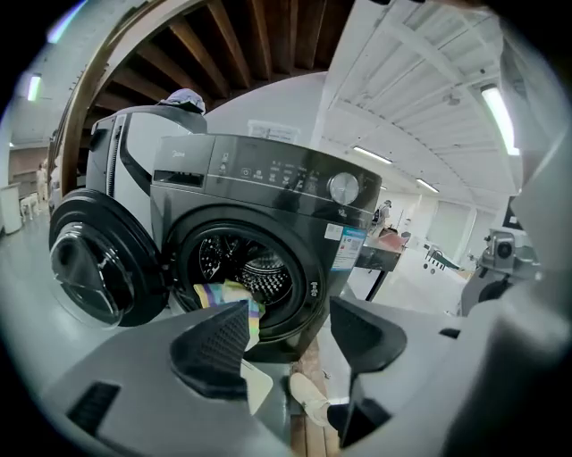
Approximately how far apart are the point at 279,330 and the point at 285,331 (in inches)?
0.86

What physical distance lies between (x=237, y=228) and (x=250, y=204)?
0.066 m

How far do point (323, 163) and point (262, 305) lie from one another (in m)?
0.464

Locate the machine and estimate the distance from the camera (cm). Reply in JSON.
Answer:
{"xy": [269, 222], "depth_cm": 27.7}

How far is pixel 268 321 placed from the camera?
395 mm

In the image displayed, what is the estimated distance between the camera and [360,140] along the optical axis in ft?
8.873

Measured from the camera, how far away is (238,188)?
0.823ft

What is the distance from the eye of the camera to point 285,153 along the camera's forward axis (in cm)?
23.1

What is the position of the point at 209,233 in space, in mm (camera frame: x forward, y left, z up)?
(293, 185, -5)

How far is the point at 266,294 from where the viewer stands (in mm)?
472

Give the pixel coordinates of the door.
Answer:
[95,267]

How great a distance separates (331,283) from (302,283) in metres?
0.075

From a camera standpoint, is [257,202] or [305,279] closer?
[257,202]

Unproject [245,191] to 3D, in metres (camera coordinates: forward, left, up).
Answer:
(0.253, 0.083, 0.079)

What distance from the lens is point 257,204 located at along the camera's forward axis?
10.32 inches

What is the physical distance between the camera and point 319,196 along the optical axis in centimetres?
26.0

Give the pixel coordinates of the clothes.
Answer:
[228,300]

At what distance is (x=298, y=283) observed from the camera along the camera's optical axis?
33.9 cm

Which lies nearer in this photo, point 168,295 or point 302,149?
point 302,149

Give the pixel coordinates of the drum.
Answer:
(254,267)
